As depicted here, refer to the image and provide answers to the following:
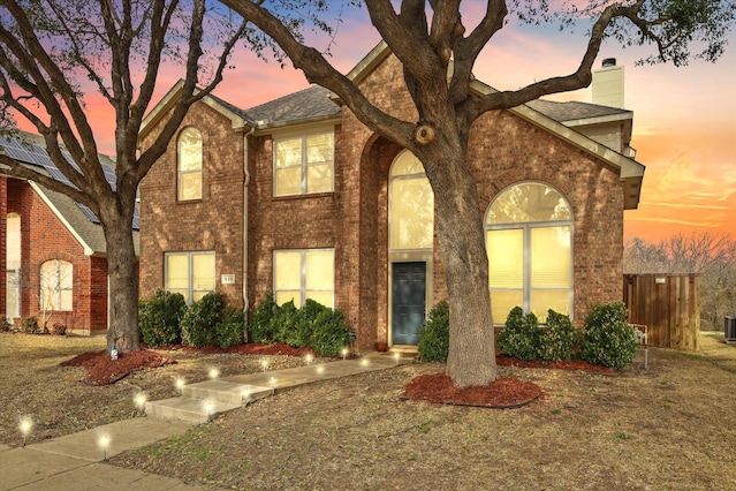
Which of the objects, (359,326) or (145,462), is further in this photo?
(359,326)

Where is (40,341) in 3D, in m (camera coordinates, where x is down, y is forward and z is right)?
(3.06, 16.55, -10.40)

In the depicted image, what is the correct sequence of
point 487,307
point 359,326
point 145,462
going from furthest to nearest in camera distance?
point 359,326 > point 487,307 > point 145,462

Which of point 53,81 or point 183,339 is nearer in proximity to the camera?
point 53,81

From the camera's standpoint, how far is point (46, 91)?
1092 centimetres

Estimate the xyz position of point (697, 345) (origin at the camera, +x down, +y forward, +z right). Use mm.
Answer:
(2705, 14121, 8943)

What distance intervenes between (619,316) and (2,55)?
13.7m

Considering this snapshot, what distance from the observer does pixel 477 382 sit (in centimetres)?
708

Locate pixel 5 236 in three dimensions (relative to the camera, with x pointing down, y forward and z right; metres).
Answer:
(-0.33, 19.91, -13.86)

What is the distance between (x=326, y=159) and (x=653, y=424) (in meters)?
9.69

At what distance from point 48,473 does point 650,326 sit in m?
14.7

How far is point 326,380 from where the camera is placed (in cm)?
880

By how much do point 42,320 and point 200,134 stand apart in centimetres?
1000

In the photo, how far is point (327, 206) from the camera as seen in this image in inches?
524

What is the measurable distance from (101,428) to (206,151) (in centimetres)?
948

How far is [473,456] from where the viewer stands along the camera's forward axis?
16.8 feet

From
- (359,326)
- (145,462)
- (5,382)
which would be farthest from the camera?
(359,326)

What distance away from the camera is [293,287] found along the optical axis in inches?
544

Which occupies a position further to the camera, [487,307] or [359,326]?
[359,326]

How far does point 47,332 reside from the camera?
18649mm

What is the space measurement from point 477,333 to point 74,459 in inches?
199

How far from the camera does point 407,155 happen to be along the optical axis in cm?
1298

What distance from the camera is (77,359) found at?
11504mm
